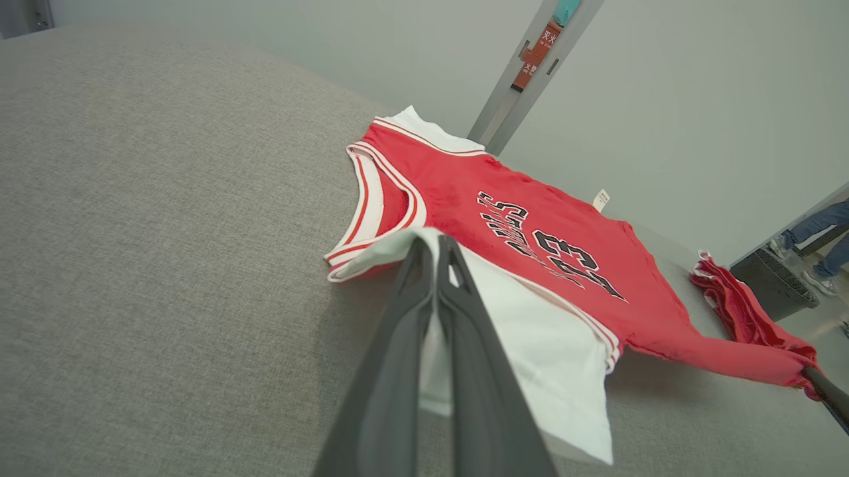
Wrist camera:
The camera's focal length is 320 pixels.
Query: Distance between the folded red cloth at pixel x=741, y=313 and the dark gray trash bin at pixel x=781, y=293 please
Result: Straight line: 100.7 cm.
